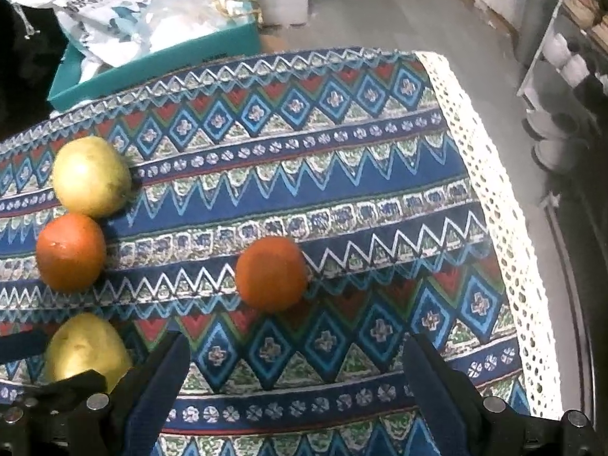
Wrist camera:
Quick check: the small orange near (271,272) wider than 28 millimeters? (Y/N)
Y
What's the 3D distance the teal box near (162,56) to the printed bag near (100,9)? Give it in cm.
about 17.6 centimeters
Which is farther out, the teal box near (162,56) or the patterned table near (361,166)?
the teal box
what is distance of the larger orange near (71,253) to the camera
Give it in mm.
about 196 millimeters
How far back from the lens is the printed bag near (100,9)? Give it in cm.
about 33.7 centimeters
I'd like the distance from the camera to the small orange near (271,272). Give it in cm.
about 18.6 centimeters
